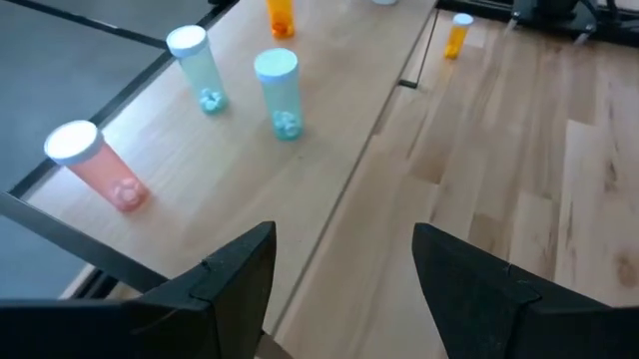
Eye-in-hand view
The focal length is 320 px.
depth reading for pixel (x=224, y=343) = 6.1 cm
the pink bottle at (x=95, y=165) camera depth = 17.2 cm
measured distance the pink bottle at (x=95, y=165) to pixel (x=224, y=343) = 15.7 cm
